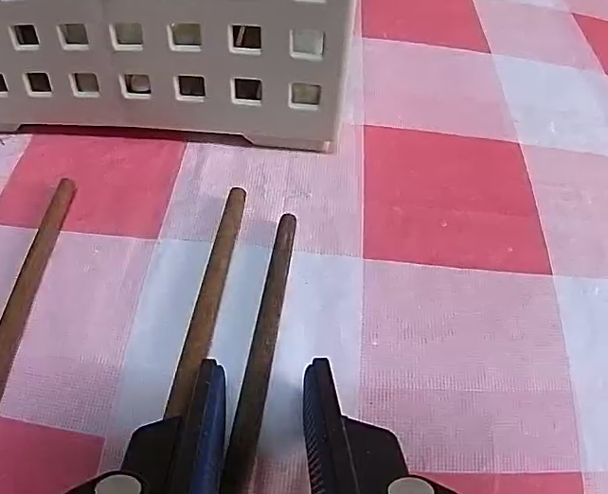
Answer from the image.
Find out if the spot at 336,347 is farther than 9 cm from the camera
Yes
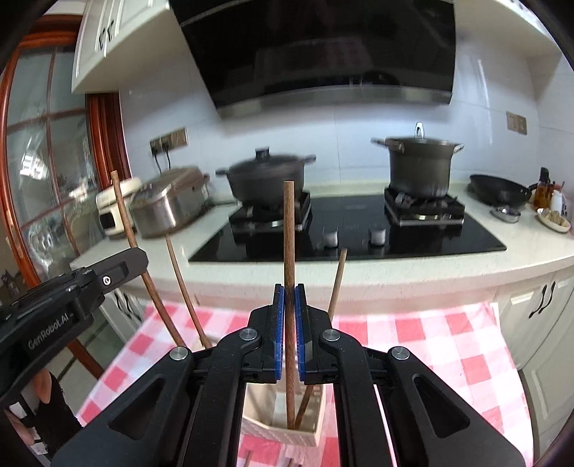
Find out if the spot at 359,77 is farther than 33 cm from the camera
Yes
